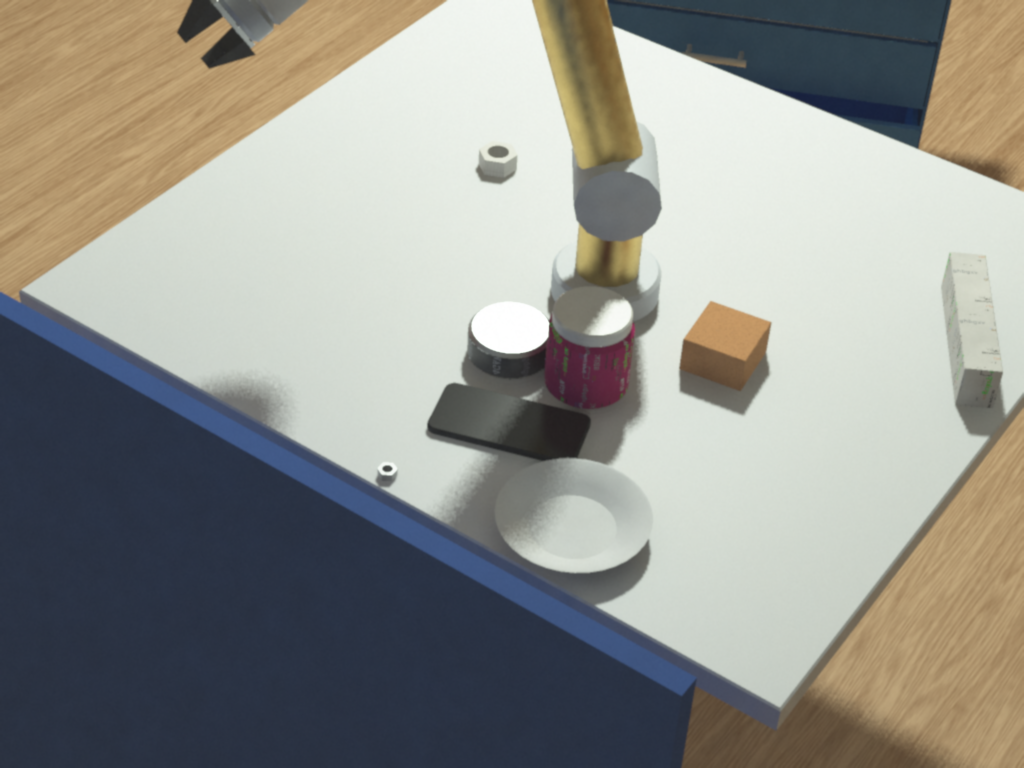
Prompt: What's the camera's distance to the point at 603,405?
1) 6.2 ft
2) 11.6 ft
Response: 1

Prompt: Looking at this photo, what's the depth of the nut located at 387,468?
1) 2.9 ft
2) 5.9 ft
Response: 2

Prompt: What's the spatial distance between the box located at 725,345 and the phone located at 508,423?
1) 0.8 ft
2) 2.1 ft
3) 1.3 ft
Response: 1

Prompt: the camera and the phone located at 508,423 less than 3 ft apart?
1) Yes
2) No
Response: 2

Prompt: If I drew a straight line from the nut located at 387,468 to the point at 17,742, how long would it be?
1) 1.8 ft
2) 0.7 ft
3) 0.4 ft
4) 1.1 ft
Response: 1

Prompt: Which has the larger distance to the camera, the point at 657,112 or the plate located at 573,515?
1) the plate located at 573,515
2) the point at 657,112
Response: 2

